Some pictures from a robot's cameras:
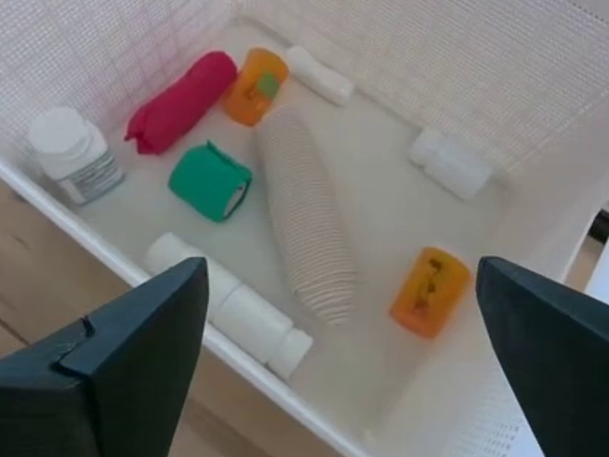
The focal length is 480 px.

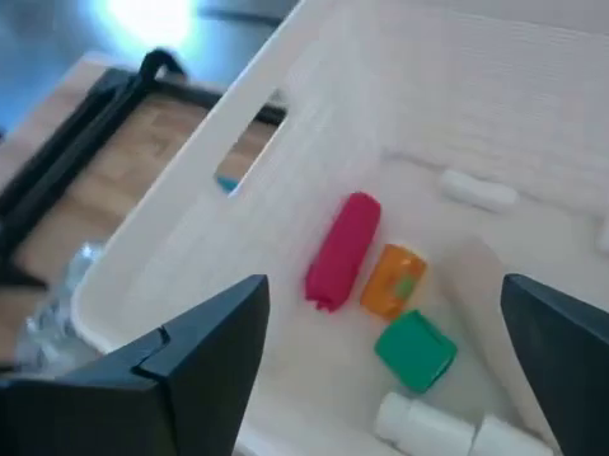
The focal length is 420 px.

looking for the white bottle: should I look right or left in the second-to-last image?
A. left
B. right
A. left
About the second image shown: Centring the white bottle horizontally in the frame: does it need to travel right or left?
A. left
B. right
A. left
